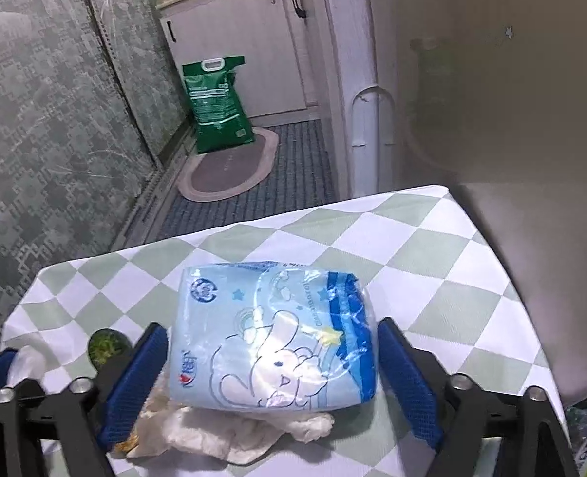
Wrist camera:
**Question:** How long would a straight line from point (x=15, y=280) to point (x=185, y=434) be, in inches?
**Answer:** 22.6 inches

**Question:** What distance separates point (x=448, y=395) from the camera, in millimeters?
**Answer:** 66 millimeters

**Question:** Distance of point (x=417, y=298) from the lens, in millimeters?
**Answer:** 126 millimeters

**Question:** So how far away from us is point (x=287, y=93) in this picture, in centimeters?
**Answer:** 123.4 centimeters

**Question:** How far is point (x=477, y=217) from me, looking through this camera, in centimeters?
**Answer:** 15.5 centimeters

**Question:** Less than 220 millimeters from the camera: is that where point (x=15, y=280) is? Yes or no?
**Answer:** No

